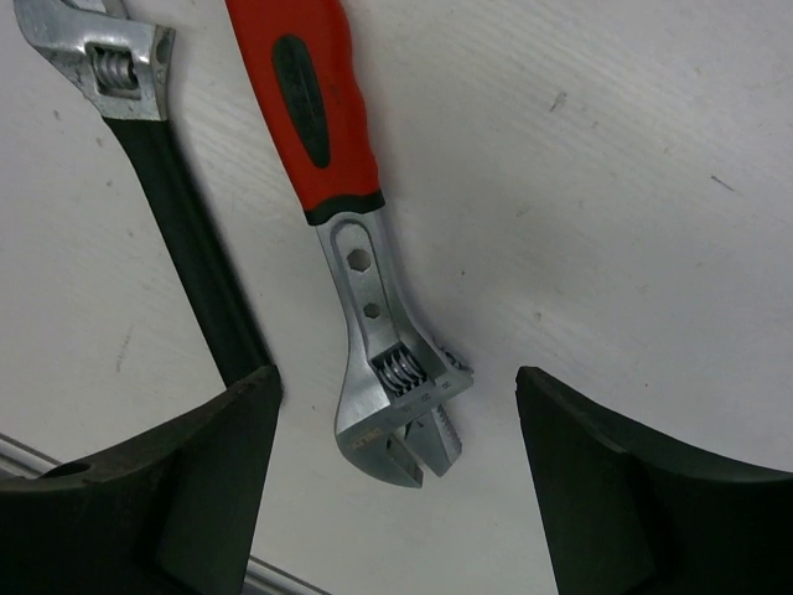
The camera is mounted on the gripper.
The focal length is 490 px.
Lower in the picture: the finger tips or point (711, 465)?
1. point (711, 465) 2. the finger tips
1
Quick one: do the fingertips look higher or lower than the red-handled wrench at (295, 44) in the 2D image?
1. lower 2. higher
1
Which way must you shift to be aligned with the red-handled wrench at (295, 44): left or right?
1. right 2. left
2
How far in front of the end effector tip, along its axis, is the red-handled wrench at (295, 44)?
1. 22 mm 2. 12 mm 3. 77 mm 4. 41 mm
3
